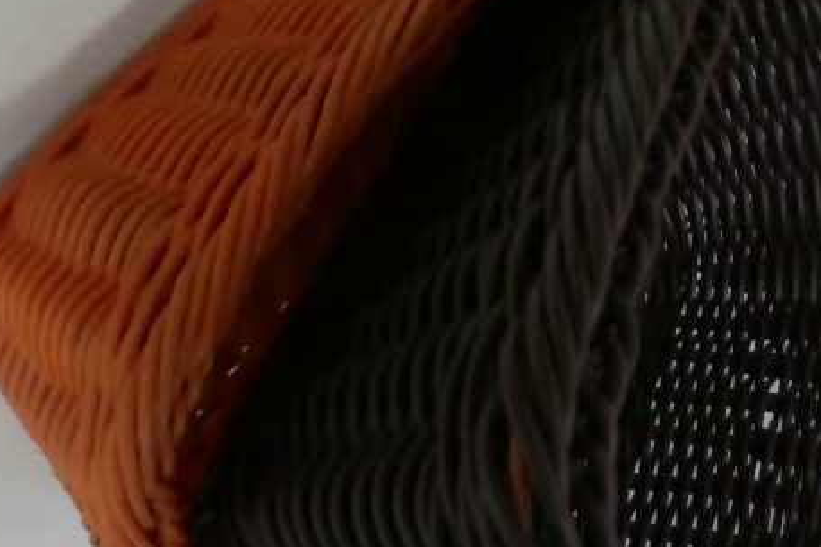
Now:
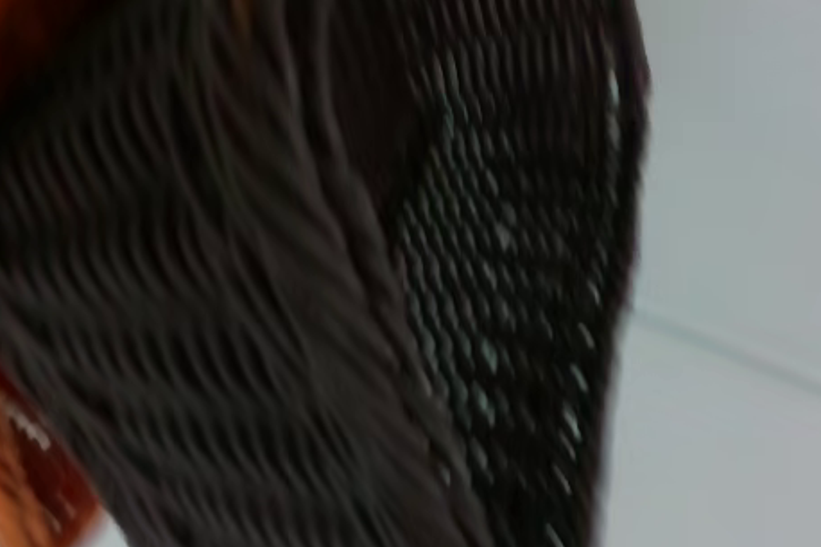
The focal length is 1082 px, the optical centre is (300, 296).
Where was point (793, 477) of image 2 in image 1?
out of view
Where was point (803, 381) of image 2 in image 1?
out of view
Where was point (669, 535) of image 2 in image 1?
out of view
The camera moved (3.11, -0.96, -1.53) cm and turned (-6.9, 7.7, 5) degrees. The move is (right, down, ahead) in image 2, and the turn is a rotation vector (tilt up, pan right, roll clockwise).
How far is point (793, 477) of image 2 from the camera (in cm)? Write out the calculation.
Match in image 1: out of view, so can't triangulate
Estimated depth ≈ 60.0 cm
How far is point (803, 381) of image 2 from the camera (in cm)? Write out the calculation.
Match in image 1: out of view, so can't triangulate
Estimated depth ≈ 61.6 cm
